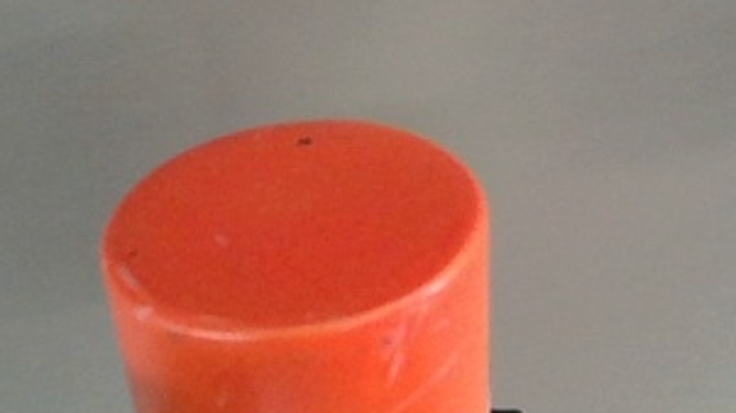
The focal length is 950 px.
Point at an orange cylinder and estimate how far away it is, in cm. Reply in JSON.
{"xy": [297, 272], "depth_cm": 10.3}
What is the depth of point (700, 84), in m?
0.274
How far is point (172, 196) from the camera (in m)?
0.117
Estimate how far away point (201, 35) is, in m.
0.264
